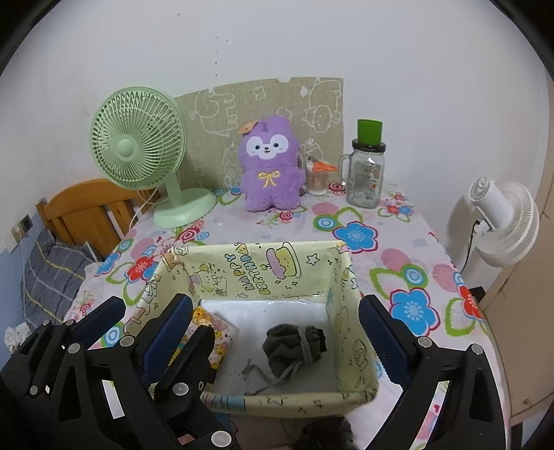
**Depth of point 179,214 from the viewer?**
18 inches.

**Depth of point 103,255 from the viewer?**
30 inches.

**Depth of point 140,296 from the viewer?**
11 inches.

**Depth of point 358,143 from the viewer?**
14 inches.

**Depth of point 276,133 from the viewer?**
17 inches.

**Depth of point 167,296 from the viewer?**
8 inches.

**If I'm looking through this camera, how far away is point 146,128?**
11 inches.

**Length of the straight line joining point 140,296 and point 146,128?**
11 inches.

